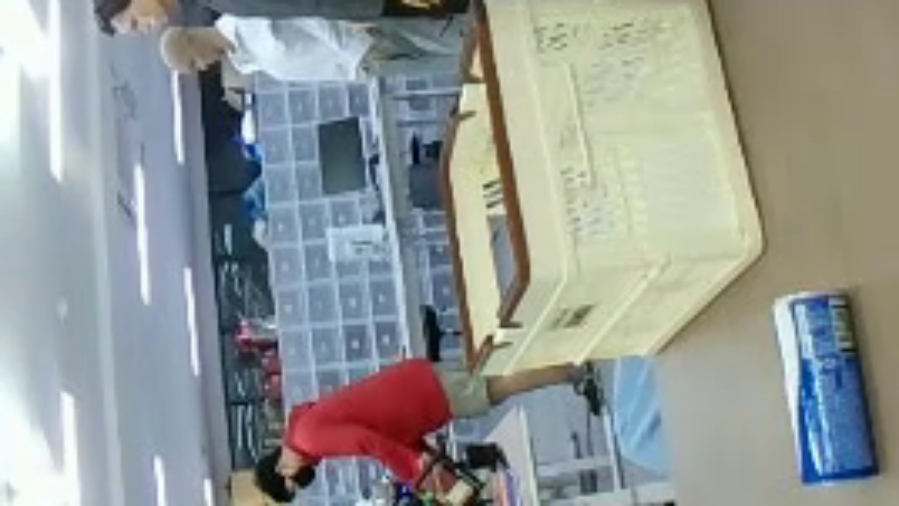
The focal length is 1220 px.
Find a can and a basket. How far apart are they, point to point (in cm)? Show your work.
Can: at (816, 336), depth: about 80.7 cm
Basket: at (595, 169), depth: about 93.9 cm
Gap in the image plane: about 18.8 cm
Depth gap = 93.9 - 80.7 = 13.2 cm
Straight-line distance = sqrt(gap in the image plane^2 + depth gap^2) = sqrt(18.8^2 + 13.2^2) = 23.0 cm
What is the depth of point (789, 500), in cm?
94.5
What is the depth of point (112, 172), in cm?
569.8
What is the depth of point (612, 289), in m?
1.014
